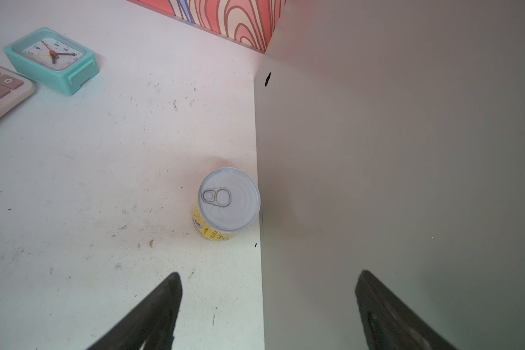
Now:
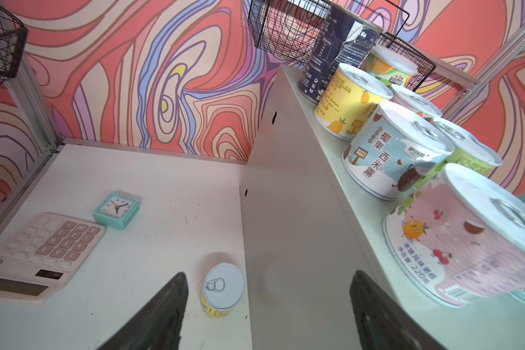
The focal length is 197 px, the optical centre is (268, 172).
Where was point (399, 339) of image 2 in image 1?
on the gripper
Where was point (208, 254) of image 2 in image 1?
[207, 157]
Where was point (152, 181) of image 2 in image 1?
[123, 39]
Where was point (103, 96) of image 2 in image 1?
out of view
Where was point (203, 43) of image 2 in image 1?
out of view
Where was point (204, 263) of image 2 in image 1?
[200, 168]
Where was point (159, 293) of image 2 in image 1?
on the gripper
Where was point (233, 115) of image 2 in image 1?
out of view
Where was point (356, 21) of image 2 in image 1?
out of view
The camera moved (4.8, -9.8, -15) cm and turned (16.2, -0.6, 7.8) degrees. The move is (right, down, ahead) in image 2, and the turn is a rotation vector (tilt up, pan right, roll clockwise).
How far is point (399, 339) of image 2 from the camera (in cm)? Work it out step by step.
In image 1: it moves with the camera, so can't triangulate
Estimated depth ≈ 5.9 cm
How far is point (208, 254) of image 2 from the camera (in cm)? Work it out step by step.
In image 1: (207, 157)
Lens distortion: small, but non-square pixels can throw off triangulation
Estimated depth ≈ 45.0 cm
